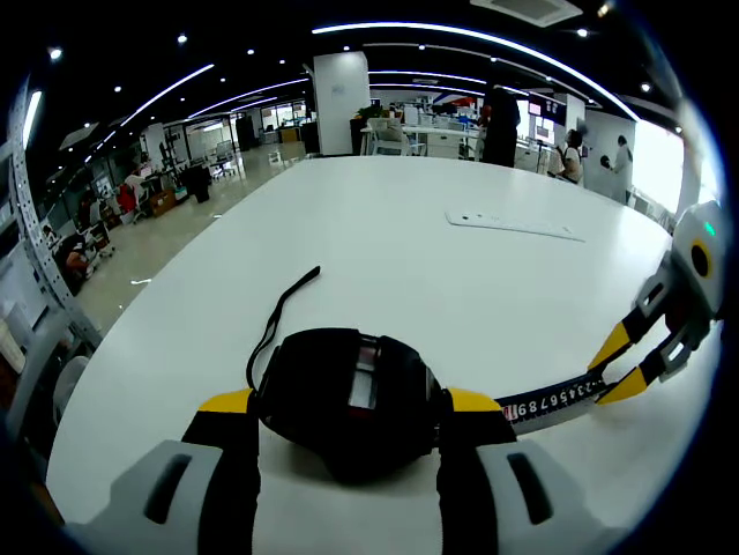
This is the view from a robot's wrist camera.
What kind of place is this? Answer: A large open-plan office
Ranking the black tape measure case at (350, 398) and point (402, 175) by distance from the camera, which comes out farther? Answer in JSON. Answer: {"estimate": "point (402, 175)"}
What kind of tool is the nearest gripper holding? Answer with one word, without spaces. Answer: Tape-measure
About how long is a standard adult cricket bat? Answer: A standard adult cricket bat is a little under one metre long.
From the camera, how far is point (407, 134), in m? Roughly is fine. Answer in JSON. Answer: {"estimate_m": 2.64}
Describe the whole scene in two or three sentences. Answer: A gripper with yellow-tipped fingers holds a black tape measure over a white table, while another gripper on the right holds the end of its pulled-out blade. A flat white strip lies further back on the table. Behind it is a large open office with desks, chairs, a few people and long strip lights on a dark ceiling.
